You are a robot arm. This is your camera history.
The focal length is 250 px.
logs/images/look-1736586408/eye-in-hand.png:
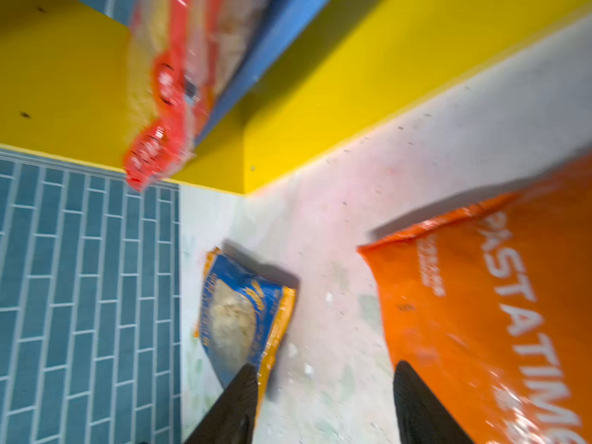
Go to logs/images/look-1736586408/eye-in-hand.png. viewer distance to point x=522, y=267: 5 inches.
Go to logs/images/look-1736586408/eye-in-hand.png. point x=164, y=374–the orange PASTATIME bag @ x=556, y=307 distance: 33 inches.
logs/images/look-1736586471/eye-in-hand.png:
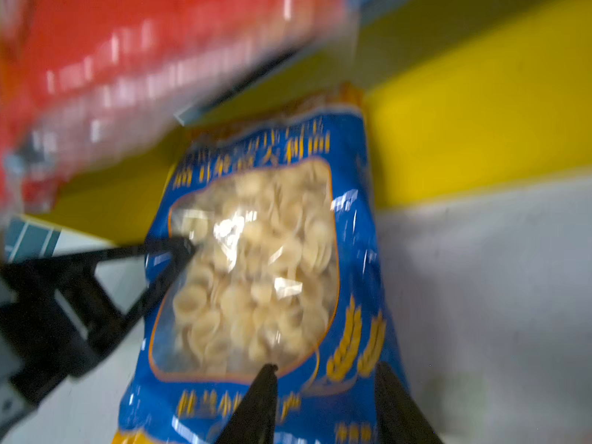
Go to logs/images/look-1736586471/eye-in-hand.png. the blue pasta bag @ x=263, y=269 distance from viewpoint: 6 inches.
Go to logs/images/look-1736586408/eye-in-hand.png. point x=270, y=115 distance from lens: 16 inches.
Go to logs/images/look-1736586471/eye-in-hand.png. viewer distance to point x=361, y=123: 7 inches.
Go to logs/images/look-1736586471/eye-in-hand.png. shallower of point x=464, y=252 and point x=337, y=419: Point x=337, y=419.
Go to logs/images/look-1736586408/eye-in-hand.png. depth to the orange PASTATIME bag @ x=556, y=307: 4 inches.
